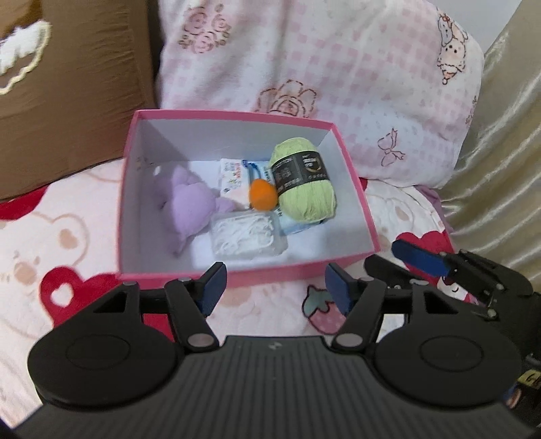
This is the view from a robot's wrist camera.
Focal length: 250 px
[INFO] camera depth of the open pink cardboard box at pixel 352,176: 12.8 inches
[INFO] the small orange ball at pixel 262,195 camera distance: 13.3 inches
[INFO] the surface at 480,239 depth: 23.3 inches
